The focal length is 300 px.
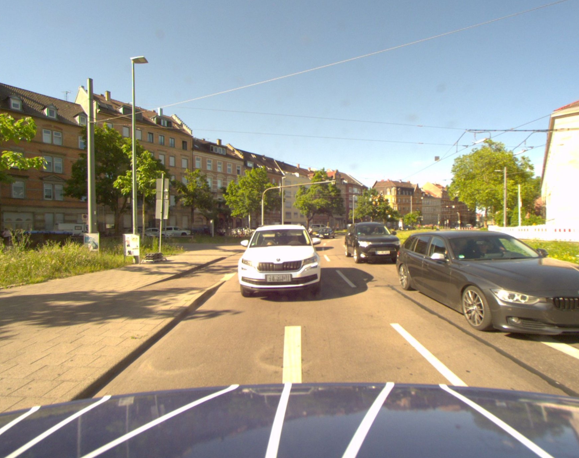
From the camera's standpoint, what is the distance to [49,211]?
1547 inches

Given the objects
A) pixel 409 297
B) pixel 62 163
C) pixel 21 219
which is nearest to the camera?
pixel 409 297

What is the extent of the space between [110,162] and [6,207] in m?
13.6

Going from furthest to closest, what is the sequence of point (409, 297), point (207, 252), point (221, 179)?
1. point (221, 179)
2. point (207, 252)
3. point (409, 297)

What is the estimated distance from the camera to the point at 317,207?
5755cm

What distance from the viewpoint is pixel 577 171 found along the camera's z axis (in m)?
29.7

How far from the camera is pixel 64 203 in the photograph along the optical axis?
4056 centimetres

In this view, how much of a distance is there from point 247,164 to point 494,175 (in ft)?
159

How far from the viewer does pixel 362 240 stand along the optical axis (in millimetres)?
12405

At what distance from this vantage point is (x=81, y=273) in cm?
982

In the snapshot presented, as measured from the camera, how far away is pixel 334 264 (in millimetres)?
13291

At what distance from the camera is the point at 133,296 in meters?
7.47

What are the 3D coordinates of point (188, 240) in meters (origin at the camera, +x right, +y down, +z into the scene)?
(-10.70, 1.27, 31.98)

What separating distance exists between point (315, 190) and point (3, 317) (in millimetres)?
53217

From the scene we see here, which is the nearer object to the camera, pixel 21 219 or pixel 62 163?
pixel 21 219

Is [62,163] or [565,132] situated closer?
[565,132]

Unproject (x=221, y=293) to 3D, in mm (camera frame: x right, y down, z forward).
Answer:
(-1796, 1731, 8072)

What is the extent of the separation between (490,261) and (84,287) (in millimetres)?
9795

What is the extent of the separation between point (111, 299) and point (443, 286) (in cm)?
709

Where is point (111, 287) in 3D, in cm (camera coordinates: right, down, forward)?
(-484, 161, 824)

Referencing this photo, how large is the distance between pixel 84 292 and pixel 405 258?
7992 millimetres

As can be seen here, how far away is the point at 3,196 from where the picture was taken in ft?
117

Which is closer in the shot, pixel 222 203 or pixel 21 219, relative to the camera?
pixel 21 219
